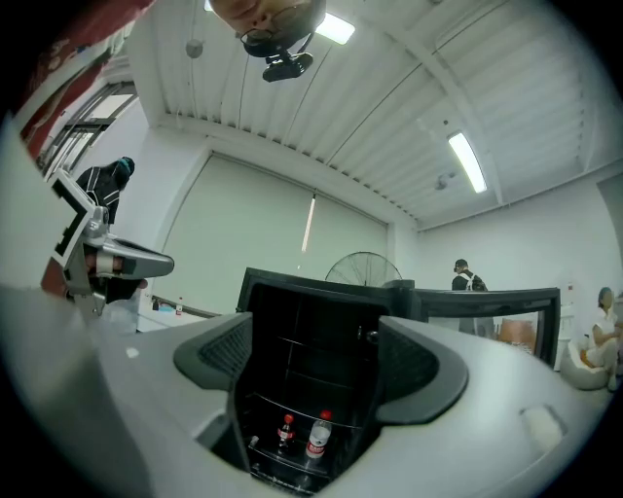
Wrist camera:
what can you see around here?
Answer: there are some bottles in a dark compartment, a big round fan, a few people, ceiling lights and grey gripper jaws.
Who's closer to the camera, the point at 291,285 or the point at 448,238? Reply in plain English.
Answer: Between the point at 291,285 and the point at 448,238, the one closer to the camera is the point at 291,285.
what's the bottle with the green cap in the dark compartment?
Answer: its cap is red, not green
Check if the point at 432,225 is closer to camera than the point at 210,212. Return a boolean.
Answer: False
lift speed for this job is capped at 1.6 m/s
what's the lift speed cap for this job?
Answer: 1.6 m/s
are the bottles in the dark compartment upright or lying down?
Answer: upright
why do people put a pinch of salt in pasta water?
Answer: it seasons the pasta as it cooks so it doesn't taste bland.
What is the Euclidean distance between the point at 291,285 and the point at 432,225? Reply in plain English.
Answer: The point at 291,285 and the point at 432,225 sit about 3.72 m from each other.
